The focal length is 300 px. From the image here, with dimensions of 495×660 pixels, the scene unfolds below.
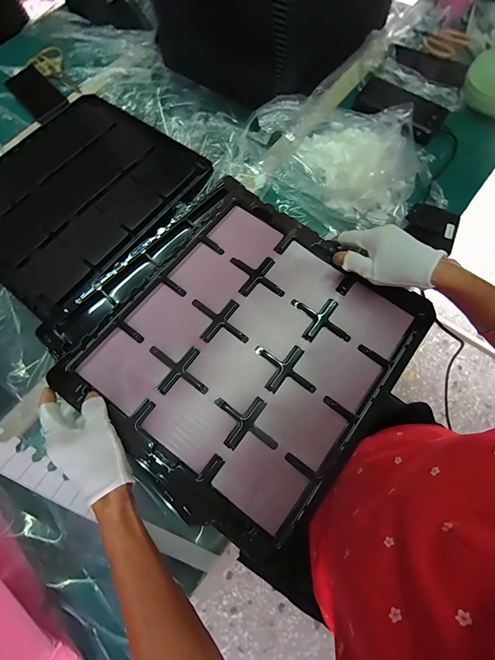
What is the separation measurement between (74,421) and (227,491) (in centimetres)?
19.4

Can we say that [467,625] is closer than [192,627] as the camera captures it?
Yes

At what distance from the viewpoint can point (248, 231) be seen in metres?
0.441

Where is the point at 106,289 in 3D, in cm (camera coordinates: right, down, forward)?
(-20.4, -5.8, 43.7)

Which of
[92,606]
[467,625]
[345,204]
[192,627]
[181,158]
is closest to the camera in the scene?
[467,625]

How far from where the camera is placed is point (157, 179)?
1.733 feet

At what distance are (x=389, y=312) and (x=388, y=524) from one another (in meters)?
0.245

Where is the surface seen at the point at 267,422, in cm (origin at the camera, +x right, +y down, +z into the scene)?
(2.4, 11.1, 36.2)

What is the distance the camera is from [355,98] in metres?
0.595

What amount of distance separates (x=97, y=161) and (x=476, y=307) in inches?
24.90

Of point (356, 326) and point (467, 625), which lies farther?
point (356, 326)

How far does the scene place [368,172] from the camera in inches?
18.51

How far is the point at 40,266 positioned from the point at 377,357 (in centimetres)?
51.8

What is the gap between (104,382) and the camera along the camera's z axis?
1.202 feet

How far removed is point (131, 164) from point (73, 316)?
312mm

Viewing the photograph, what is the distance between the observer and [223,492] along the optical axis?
0.339m

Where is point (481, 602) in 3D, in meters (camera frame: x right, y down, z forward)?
(0.141, 0.164, 0.182)

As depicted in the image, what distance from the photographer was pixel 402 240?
0.366 m

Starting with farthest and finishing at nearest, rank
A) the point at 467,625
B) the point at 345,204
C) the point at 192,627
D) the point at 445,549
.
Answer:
1. the point at 345,204
2. the point at 192,627
3. the point at 445,549
4. the point at 467,625

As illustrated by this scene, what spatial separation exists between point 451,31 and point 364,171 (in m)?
0.453

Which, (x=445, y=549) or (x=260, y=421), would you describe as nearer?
(x=445, y=549)

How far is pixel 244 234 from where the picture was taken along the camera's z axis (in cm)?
44.0

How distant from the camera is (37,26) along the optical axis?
2.412 feet
